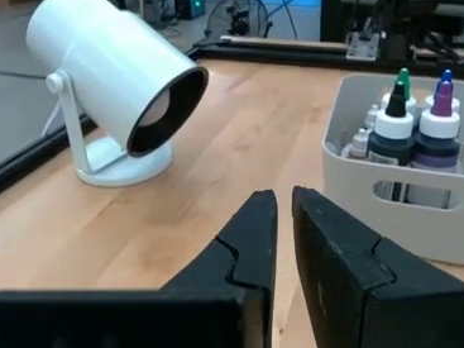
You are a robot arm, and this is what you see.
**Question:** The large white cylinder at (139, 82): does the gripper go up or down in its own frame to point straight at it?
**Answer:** Down.

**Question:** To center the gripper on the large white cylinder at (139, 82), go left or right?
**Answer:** Left.

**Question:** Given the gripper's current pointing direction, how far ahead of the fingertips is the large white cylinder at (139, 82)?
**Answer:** 250mm.

